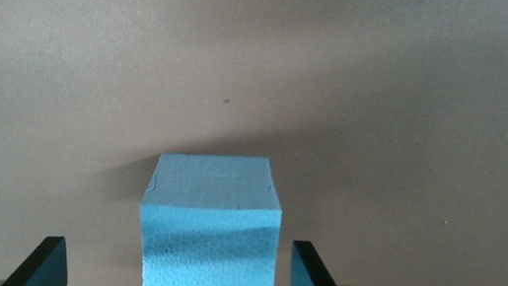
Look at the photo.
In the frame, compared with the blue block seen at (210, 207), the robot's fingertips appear lower.
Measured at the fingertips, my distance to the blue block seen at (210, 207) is 3.3 cm.
